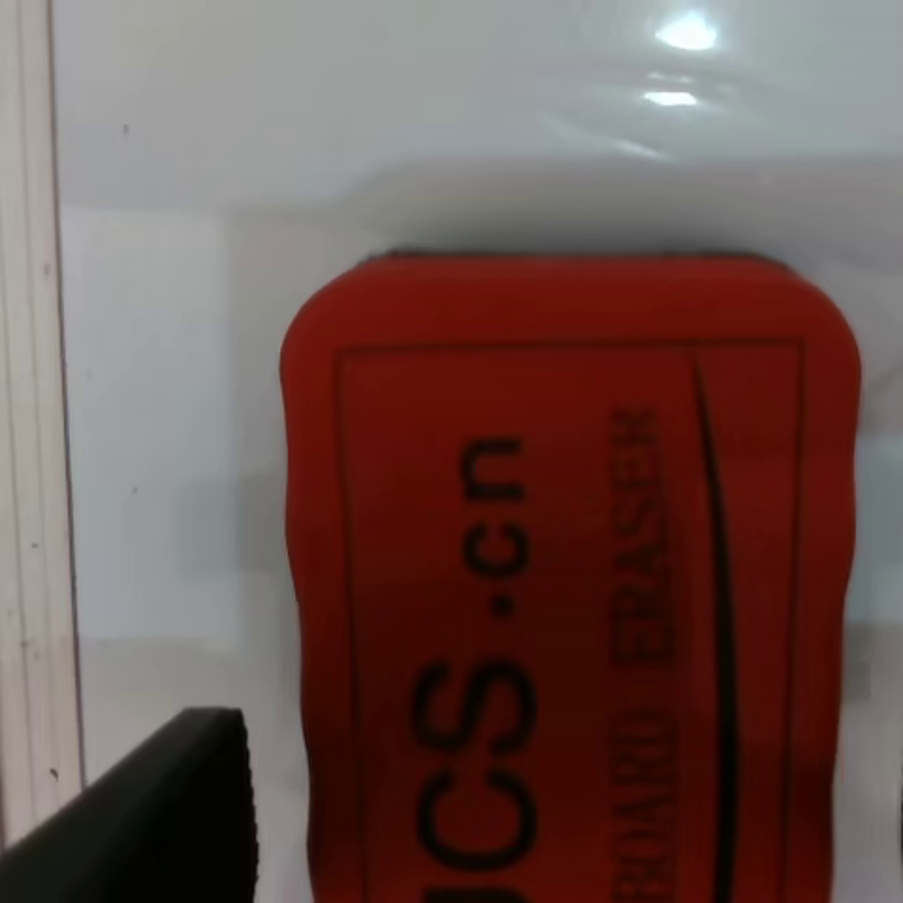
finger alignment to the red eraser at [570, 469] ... left: 0.1 centimetres, up: 3.2 centimetres
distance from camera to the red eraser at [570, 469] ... 11.0 centimetres
